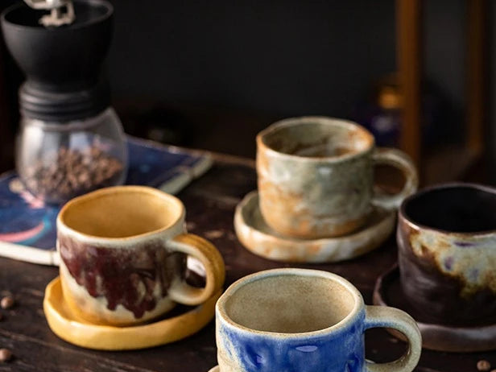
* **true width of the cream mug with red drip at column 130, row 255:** 11.6 centimeters
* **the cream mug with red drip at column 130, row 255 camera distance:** 96.3 centimeters
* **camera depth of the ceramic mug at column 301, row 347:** 84.2 centimeters
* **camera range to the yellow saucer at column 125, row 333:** 98.6 centimeters
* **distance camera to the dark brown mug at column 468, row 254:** 95.4 centimeters
